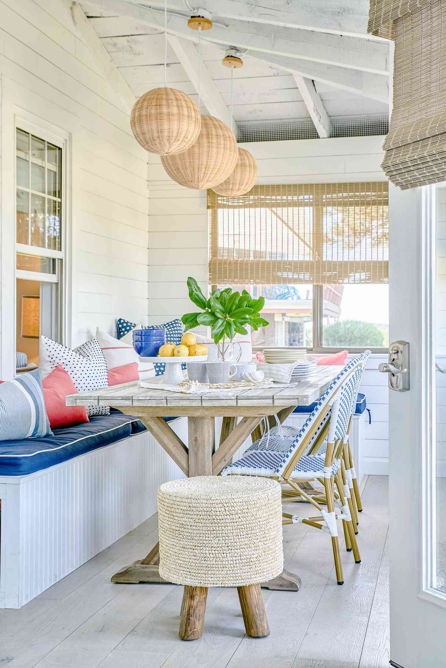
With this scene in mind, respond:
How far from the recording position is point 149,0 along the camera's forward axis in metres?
3.68

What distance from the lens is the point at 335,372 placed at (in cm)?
360

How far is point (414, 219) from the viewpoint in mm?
1917

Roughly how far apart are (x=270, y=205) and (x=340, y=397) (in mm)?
3232

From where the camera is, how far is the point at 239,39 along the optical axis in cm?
389

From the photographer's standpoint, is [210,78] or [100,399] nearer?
[100,399]

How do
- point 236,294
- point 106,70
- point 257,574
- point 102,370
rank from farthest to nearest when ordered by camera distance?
point 106,70, point 102,370, point 236,294, point 257,574

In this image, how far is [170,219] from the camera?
228 inches

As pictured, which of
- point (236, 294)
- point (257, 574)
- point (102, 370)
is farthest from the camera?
point (102, 370)

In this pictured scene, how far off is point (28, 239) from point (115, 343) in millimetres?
985

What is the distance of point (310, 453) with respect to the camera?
3.03 metres

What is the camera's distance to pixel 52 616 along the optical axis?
237 centimetres

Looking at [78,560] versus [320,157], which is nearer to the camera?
[78,560]

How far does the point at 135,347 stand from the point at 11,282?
1.39 m

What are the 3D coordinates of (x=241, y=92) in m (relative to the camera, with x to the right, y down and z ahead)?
(0.15, -1.94, 5.23)

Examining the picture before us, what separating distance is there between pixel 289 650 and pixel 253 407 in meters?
0.83

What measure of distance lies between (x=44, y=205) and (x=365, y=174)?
2691 millimetres

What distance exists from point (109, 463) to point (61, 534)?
1.63ft

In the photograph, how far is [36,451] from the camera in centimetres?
256

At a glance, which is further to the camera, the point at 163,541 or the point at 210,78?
the point at 210,78

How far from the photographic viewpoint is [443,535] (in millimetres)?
1840

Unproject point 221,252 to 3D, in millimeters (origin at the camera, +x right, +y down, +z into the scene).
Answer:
(-12, -718, 5715)

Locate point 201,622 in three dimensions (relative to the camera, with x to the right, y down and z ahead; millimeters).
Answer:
(-73, 975, 2199)
